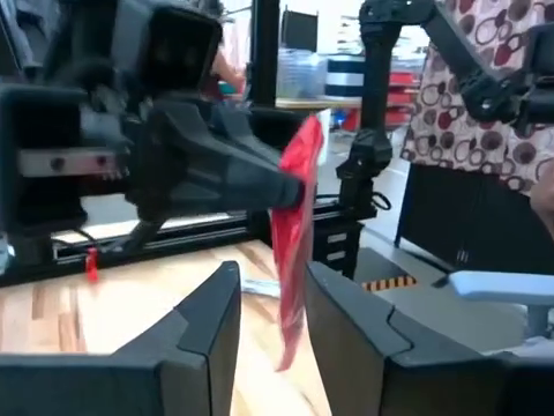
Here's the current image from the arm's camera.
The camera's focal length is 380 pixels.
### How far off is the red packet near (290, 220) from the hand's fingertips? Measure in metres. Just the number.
0.048

